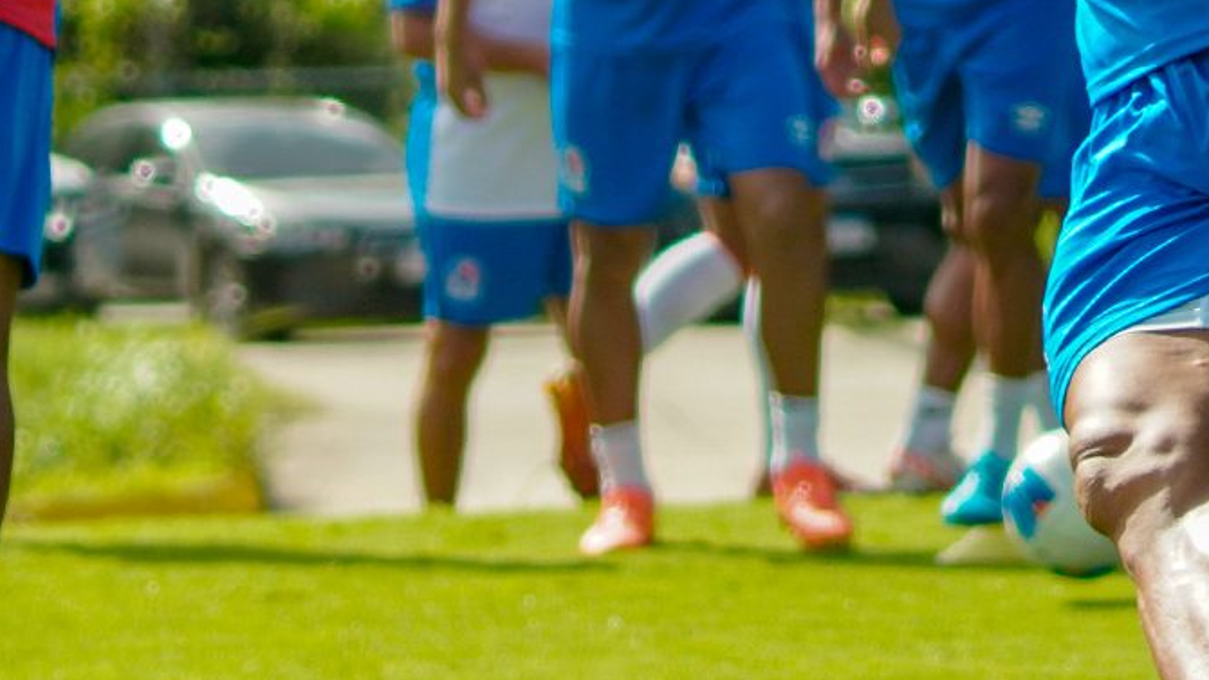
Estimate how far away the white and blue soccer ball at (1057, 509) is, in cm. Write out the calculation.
Opposite edges: (1034, 438), (1091, 577)
Actual size ≈ 25.0 cm
Size in the image = √((1091 - 1034)² + (577 - 438)²) = 150 px
Focal length ≈ 6650 px
Distance from the camera = focal length · actual size / size in the image = 6650 · 25.0 / 150 = 1108.3 cm
